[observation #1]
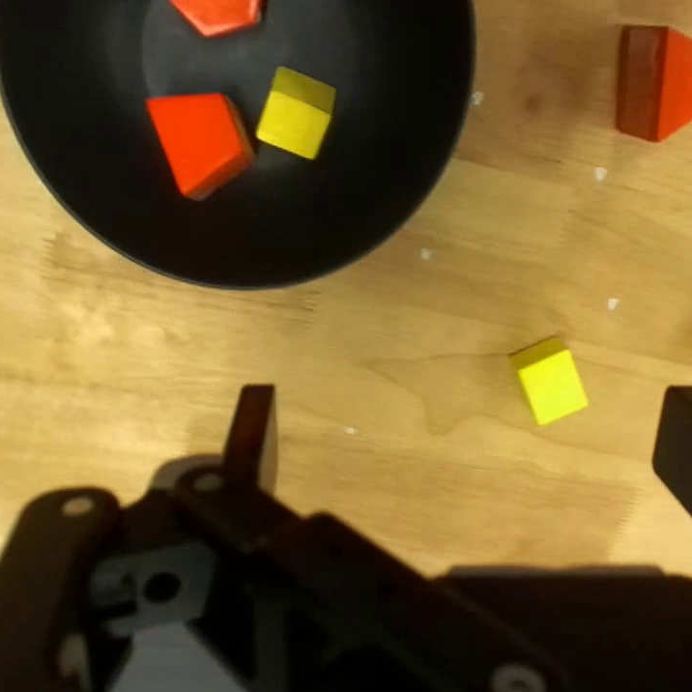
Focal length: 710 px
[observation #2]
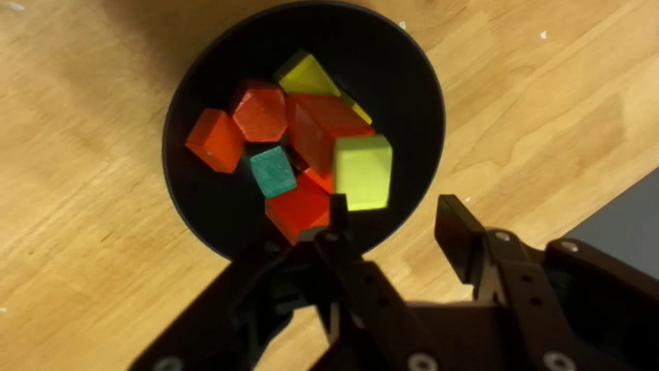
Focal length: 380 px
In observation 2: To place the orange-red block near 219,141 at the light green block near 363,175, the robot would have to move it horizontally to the right in the image.
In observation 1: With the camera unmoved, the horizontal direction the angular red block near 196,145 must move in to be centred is right.
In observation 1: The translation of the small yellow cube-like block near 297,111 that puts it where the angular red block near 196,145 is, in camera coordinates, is 1.5 inches left, 0.8 inches down and 0.7 inches back.
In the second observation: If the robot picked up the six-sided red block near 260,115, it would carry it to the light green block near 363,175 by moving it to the right in the frame.
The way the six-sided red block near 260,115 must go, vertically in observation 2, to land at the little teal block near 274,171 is down.
